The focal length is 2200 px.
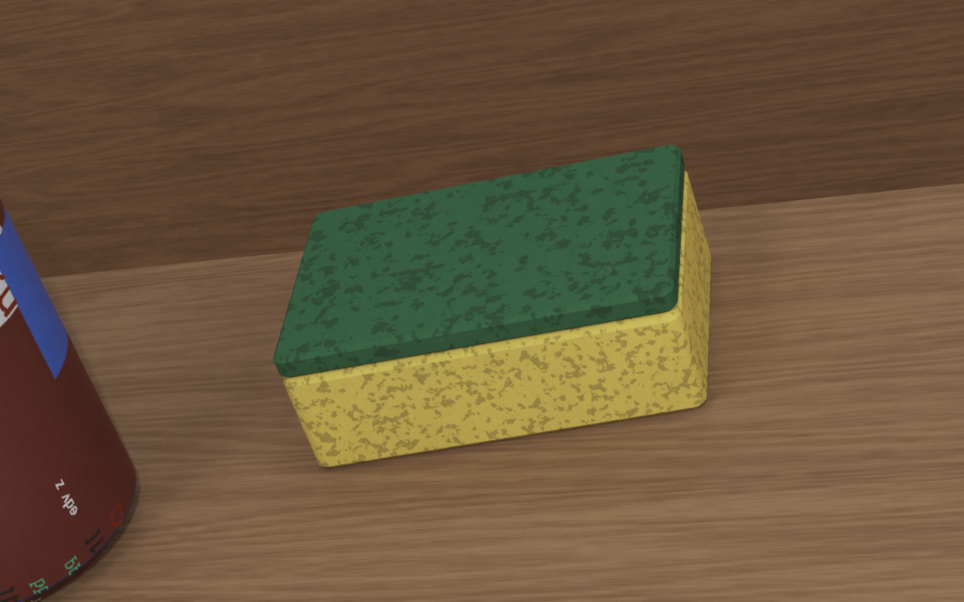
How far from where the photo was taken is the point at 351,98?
0.889m

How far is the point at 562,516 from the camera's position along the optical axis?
0.481 m

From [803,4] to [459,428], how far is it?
1.178 feet

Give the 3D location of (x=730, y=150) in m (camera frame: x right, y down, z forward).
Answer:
(0.097, -0.059, 0.860)

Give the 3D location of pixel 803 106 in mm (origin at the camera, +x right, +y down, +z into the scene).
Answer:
(123, -74, 839)

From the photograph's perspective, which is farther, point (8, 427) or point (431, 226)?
point (431, 226)

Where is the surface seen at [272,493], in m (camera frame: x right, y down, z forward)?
(-0.049, 0.045, 0.518)

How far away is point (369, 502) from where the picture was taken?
1.655 ft

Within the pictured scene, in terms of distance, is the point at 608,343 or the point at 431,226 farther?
the point at 431,226

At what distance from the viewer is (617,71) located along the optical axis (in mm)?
850

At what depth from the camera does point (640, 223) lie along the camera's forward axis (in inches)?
19.71

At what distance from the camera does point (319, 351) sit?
497 millimetres

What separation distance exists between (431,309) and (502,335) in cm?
1.9

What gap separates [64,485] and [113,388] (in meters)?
0.079

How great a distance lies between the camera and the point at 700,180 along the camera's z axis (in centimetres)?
87.2

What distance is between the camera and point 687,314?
1.610 feet

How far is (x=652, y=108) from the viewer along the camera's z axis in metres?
0.857

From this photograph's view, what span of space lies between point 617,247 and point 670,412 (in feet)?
0.129

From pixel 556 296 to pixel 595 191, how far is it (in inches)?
1.60

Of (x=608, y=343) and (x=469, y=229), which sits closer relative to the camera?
(x=608, y=343)

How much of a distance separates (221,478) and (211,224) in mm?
430
